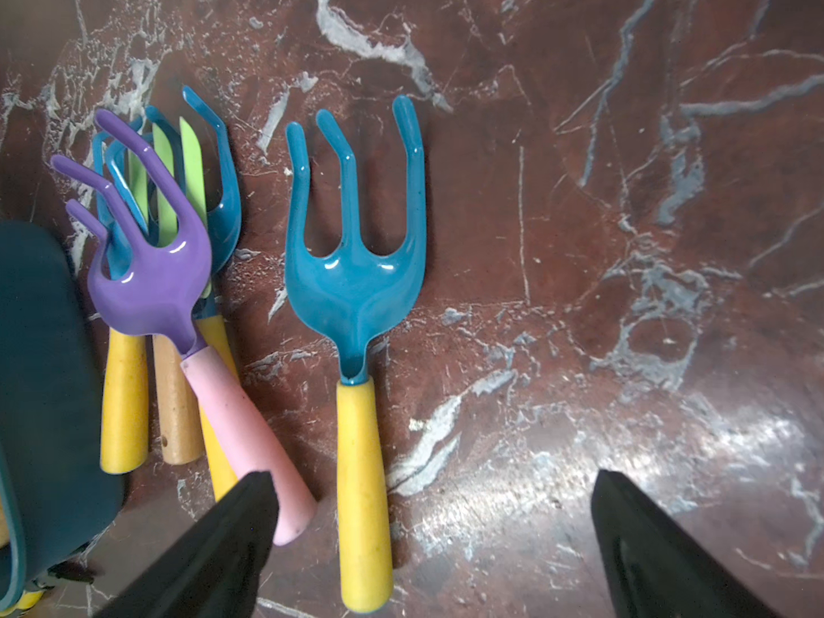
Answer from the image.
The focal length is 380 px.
gripper tip distance to the dark teal storage box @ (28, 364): 0.299 m
